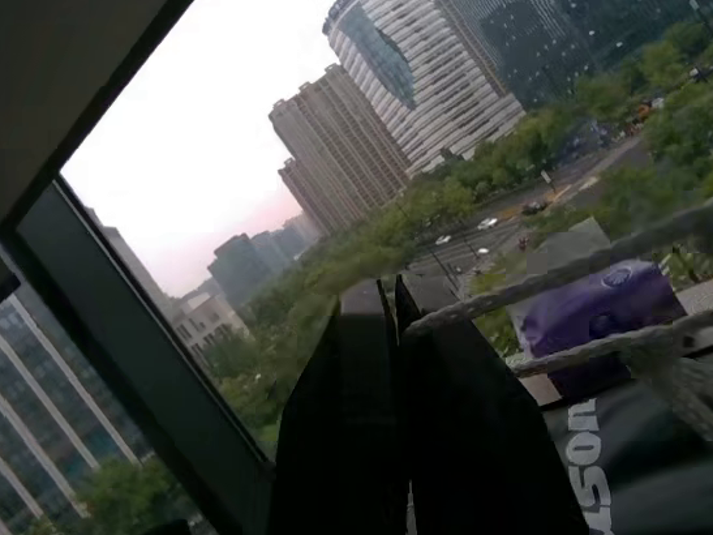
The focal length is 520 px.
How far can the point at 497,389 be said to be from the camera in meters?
0.067

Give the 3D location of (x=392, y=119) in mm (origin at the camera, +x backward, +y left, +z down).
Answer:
(-873, -62, -251)

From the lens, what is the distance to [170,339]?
3.617 feet

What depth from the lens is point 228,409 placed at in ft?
3.658

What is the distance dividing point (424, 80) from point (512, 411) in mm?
841

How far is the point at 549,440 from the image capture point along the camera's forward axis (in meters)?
0.064

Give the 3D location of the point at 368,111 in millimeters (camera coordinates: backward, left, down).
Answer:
(-885, -20, -268)

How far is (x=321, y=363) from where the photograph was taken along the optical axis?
72 mm

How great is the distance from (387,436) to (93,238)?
118.3 centimetres

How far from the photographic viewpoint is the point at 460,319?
0.078 meters

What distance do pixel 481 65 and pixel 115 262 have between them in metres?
0.849

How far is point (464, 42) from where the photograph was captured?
2.612 ft

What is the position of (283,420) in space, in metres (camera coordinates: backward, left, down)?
(-0.069, 0.010, 0.021)

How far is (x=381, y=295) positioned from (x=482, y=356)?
2.2cm

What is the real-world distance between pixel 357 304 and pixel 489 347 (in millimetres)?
21

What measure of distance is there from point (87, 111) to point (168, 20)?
0.824 ft

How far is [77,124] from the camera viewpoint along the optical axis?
100.4 centimetres

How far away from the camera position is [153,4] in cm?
86.2
